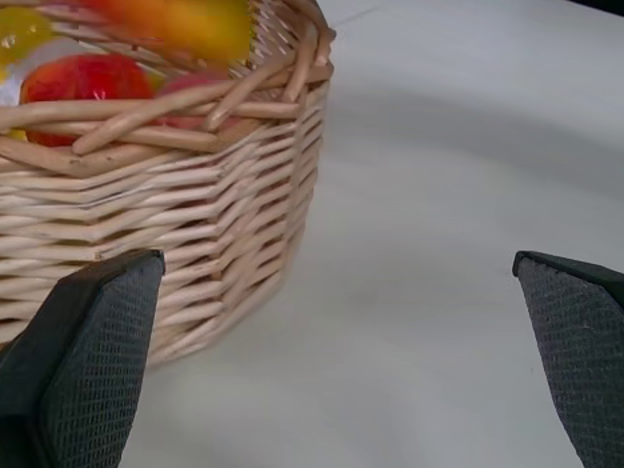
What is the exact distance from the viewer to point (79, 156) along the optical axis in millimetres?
117

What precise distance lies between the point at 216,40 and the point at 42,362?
14.0 centimetres

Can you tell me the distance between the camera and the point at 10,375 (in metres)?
0.061

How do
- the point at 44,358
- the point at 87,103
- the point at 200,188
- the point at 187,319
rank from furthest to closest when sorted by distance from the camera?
1. the point at 187,319
2. the point at 200,188
3. the point at 87,103
4. the point at 44,358

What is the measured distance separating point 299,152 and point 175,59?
0.426 ft

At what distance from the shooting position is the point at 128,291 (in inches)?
3.30

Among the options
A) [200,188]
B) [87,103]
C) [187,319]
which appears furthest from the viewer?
[187,319]

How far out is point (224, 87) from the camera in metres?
0.135

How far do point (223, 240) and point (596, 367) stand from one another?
110mm

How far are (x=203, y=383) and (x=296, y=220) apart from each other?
0.071m

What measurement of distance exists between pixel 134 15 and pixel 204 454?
142 mm

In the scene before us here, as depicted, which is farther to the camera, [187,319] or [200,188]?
[187,319]

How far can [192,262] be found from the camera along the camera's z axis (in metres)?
0.165

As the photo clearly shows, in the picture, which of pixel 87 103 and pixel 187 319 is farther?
pixel 187 319

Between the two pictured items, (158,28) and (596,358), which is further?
(158,28)

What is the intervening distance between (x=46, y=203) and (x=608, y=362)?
12.0 centimetres

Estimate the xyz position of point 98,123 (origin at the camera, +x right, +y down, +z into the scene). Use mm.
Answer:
(-49, -25, 118)

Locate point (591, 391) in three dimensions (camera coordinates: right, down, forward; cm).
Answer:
(4.2, 2.4, 8.1)

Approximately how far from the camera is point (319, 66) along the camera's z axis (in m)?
0.171

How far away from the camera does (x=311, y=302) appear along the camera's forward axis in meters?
0.216

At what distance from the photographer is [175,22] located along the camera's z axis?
16.8cm

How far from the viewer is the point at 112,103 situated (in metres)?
0.118

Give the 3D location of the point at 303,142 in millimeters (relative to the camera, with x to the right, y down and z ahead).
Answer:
(-3, -32, 184)
